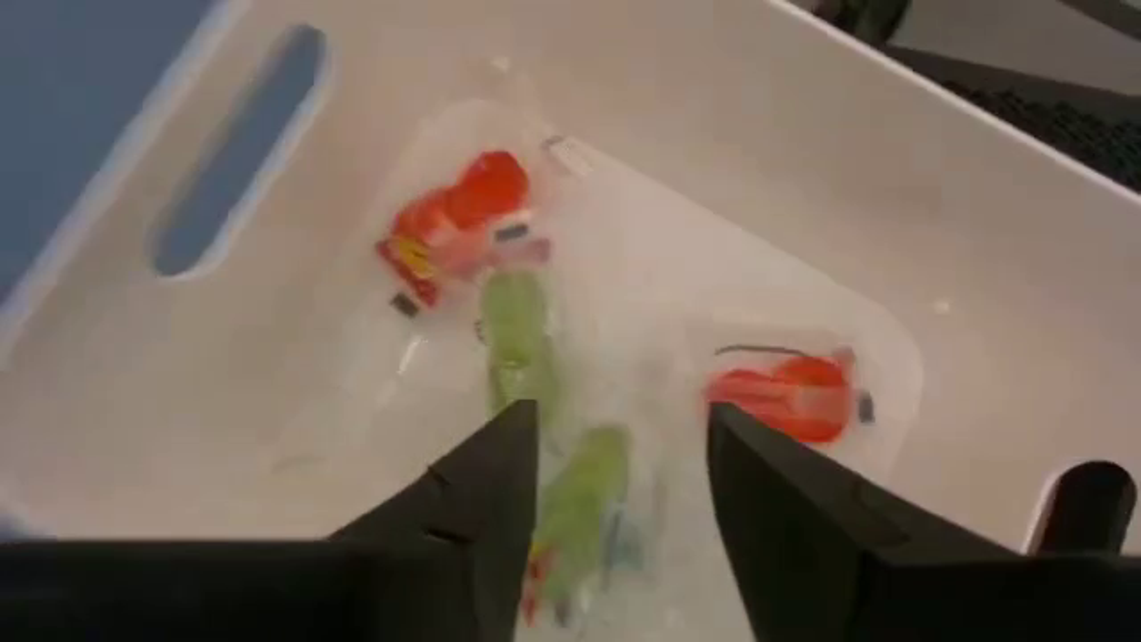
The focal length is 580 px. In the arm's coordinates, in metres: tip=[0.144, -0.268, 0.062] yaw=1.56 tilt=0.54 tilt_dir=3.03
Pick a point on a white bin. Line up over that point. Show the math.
White bin: pixel (965, 232)
Where the gripper would land: (595, 423)
Gap right in the picture ≈ 0.083 m
Gap up in the picture ≈ 0.044 m
Picture right, in the arm's axes = (cos(yaw), sin(yaw)) = (cos(1.56), sin(1.56)) = (0.011, 1.000)
Picture up, in the arm's axes = (-sin(yaw), cos(yaw)) = (-1.000, 0.011)
Move = gap right × picture right + gap up × picture up = 0.083 × (0.011, 1.000) + 0.044 × (-1.000, 0.011) = (-0.043, 0.083) m
Goal = tip + move = (0.144, -0.268) + (-0.043, 0.083) = (0.101, -0.185) m
Length of the move = √((-0.043)² + 0.083²) = 0.093 m
Lined up before the move (within 0.02 m)? 0.093 ≥ 0.02, so no
